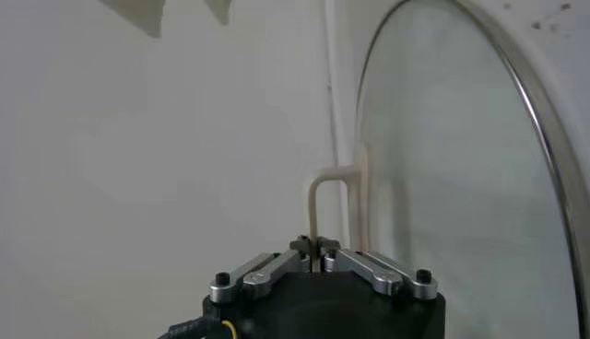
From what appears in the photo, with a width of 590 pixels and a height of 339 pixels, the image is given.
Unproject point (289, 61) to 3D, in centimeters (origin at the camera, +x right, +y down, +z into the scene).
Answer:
(-1.4, -19.7, 53.8)

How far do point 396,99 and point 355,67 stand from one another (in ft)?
0.51

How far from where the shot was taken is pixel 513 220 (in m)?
0.12

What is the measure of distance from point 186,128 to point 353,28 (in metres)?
0.35

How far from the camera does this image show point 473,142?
0.14 metres

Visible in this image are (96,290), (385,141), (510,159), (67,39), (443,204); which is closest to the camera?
(510,159)

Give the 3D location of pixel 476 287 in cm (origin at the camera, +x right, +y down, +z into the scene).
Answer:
(8.6, 5.6, 14.5)

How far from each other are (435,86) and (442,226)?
0.254 feet

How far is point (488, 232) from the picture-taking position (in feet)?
0.43

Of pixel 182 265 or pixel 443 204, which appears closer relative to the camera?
pixel 443 204

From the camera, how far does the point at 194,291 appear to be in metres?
0.59

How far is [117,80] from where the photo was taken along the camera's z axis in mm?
536

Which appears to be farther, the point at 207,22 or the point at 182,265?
the point at 182,265

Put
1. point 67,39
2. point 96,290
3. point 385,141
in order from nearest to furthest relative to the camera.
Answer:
point 385,141
point 67,39
point 96,290

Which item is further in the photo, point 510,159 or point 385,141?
point 385,141

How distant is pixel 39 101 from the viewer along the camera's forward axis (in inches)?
21.05

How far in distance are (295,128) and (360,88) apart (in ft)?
0.86

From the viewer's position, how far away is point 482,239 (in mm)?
136

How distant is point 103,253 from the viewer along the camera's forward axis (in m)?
0.57

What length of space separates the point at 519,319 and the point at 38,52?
2.391 feet

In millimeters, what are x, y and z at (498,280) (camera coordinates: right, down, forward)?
(85, 46, 128)

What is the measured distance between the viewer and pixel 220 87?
541mm
